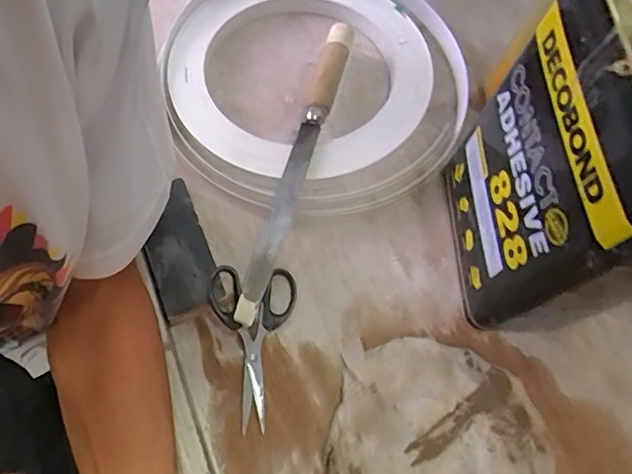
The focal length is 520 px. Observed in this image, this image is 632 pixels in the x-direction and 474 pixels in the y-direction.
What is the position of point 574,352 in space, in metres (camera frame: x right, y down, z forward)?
(0.215, 0.097, 0.463)

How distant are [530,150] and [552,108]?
0.104ft

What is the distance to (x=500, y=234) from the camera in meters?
0.397

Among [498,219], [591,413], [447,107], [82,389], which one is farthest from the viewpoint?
[447,107]

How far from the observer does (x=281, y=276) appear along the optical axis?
17.89 inches

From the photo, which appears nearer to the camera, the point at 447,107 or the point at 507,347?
the point at 507,347

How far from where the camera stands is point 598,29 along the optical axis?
1.196ft

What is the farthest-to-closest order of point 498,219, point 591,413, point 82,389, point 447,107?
point 447,107 → point 591,413 → point 498,219 → point 82,389

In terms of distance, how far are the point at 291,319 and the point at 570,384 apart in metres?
0.235

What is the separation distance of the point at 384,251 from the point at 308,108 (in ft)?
0.527

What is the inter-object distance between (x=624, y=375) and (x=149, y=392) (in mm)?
384

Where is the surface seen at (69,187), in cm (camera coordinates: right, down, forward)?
(-11.7, -2.3, 23.3)

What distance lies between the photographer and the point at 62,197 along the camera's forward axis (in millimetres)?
233

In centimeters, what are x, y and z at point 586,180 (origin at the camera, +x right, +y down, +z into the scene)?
(14.6, -3.1, 30.0)

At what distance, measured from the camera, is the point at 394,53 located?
1.851 ft

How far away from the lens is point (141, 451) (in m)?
0.292

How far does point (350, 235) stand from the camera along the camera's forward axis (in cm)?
47.9

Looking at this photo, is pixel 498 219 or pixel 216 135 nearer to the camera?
pixel 498 219

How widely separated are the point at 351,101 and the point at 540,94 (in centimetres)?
23.2

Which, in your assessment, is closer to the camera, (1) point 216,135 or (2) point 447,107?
(1) point 216,135

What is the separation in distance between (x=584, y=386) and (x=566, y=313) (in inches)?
3.87

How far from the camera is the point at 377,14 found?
58.7 centimetres

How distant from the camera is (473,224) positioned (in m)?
0.442
